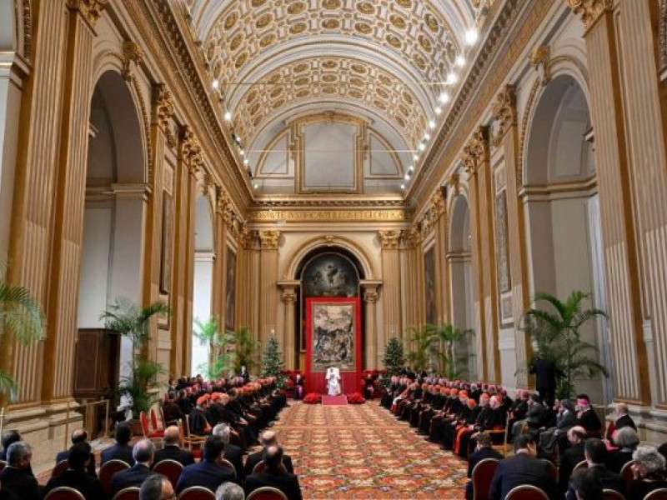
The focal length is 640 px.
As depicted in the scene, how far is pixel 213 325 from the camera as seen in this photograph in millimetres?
18359

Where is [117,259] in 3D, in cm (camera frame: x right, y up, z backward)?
(-405, -18, -1205)

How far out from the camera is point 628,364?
8.20 meters

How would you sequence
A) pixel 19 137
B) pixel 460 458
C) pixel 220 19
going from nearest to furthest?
pixel 19 137
pixel 460 458
pixel 220 19

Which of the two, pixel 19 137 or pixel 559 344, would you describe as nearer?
pixel 19 137

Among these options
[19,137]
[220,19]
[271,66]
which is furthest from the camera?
[271,66]

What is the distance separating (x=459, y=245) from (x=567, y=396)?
10041 mm

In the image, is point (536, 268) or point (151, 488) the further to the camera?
point (536, 268)

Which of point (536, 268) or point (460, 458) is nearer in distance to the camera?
point (460, 458)

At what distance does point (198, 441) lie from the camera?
912 centimetres

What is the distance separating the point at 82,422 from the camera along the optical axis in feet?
29.4

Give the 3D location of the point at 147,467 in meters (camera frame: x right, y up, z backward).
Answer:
(-1.29, -1.51, -4.46)

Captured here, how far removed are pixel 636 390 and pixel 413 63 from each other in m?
15.4

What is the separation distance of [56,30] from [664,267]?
25.8 ft

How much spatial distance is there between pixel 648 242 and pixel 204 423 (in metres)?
6.60

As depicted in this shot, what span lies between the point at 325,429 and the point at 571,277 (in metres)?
5.88

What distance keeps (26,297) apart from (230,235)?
17.6 m

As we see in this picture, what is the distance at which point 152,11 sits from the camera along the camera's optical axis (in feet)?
39.7

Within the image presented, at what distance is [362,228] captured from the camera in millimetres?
27375

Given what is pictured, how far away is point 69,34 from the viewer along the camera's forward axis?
28.2ft

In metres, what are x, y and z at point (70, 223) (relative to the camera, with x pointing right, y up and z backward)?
(-3.48, 0.35, -8.51)

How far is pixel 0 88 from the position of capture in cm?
711

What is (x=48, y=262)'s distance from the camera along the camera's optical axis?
26.1 feet
